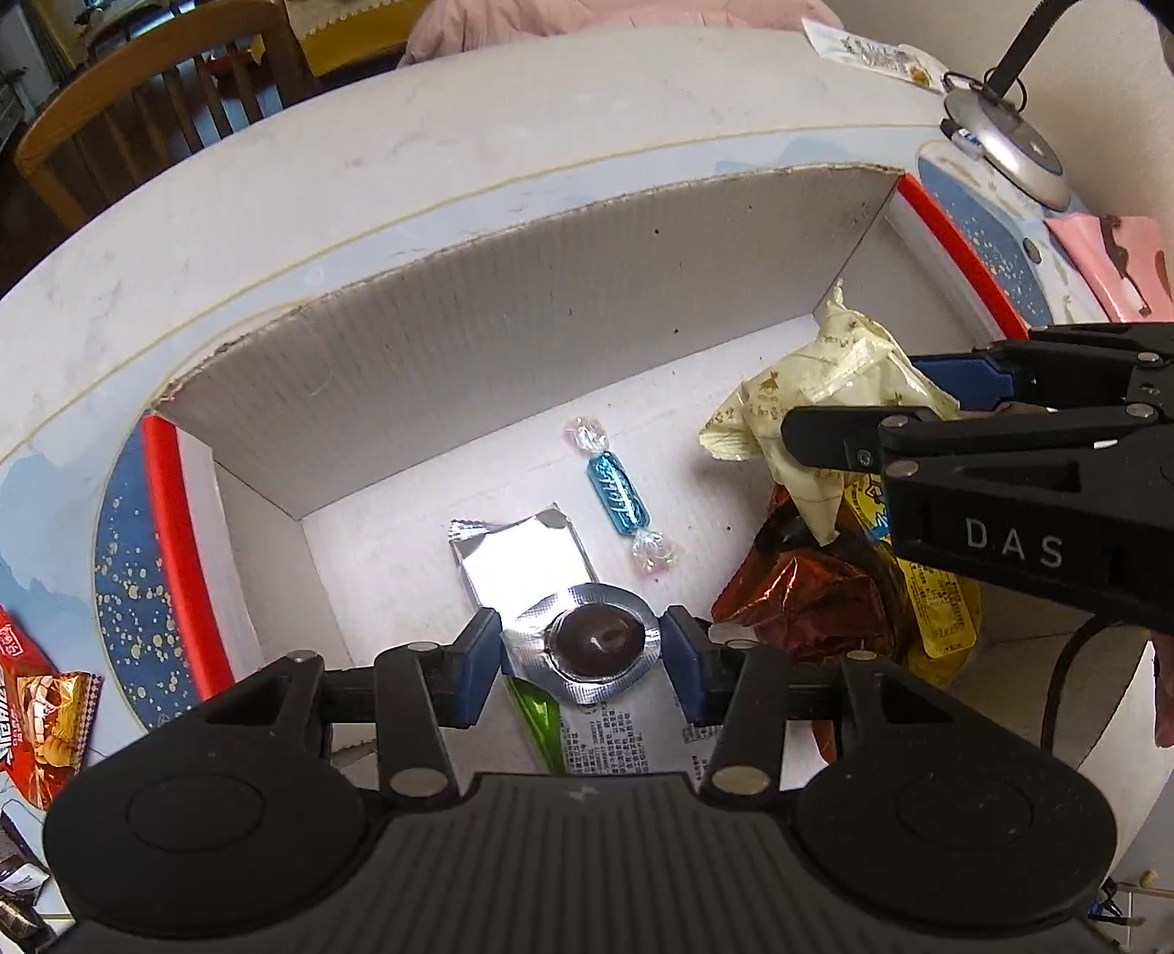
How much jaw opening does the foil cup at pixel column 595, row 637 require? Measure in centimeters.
5 cm
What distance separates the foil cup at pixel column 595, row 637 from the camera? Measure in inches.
6 in
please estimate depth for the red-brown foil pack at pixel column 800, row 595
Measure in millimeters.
167 mm
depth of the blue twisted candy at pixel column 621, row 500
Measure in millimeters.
218 mm
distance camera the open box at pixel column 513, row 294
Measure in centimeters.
16 cm
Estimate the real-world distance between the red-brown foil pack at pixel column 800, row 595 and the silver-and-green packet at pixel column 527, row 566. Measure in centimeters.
9 cm
